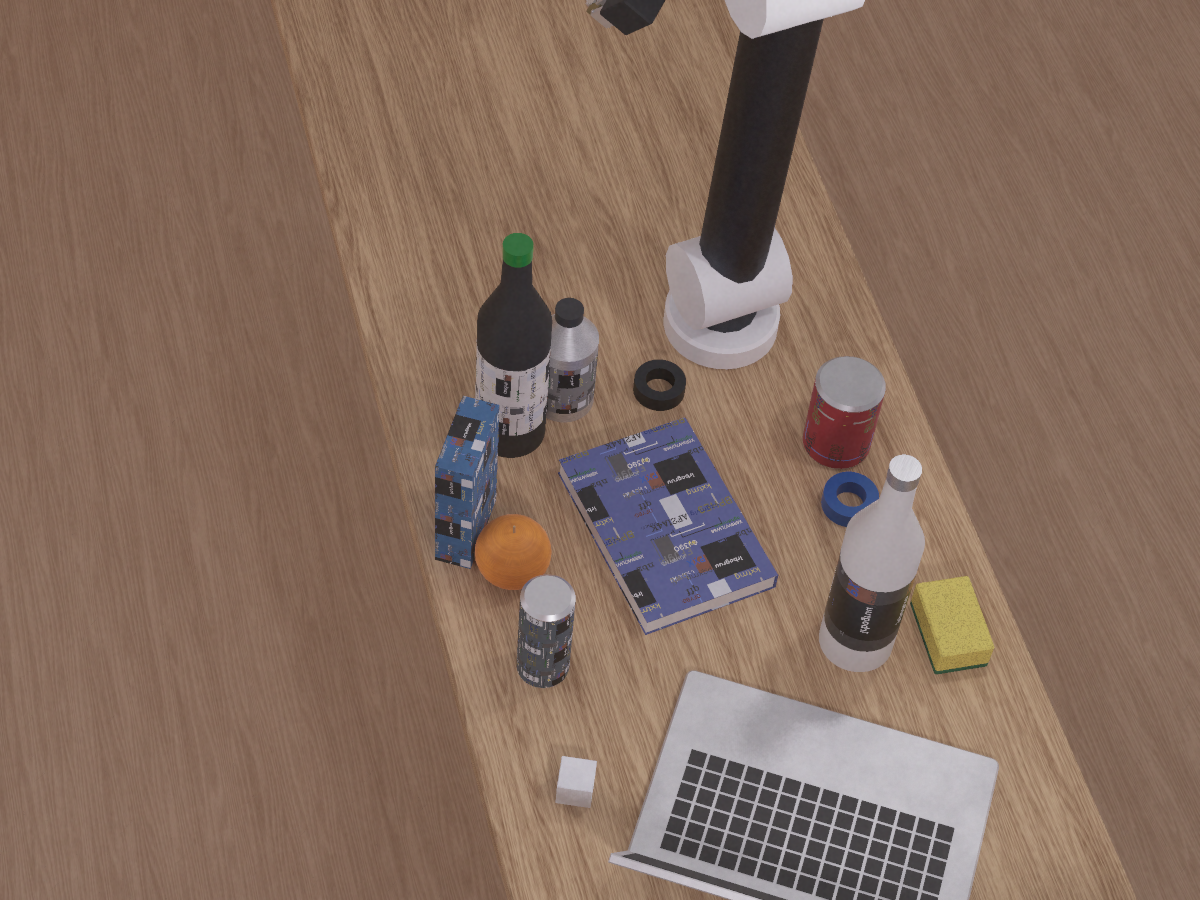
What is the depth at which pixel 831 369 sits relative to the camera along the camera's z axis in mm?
2344

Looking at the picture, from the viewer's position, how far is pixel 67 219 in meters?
3.492

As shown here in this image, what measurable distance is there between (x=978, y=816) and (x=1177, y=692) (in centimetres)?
104.3

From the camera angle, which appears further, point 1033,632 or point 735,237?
point 1033,632

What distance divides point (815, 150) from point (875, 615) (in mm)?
1643

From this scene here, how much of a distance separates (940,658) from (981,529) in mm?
1037

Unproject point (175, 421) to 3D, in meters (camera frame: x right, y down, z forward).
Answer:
(-0.622, -0.042, 3.275)

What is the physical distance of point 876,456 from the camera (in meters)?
2.418

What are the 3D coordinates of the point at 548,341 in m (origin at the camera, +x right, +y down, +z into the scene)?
(-0.052, -0.110, 2.265)

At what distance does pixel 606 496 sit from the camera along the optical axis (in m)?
2.336

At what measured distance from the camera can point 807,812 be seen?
2146mm

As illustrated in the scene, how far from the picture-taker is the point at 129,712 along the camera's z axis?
2988 millimetres

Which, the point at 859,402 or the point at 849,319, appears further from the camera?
the point at 849,319

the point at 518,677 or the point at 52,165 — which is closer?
the point at 518,677

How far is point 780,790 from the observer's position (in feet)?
7.083

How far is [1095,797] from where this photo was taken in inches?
118.03

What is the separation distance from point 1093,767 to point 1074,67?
1356mm

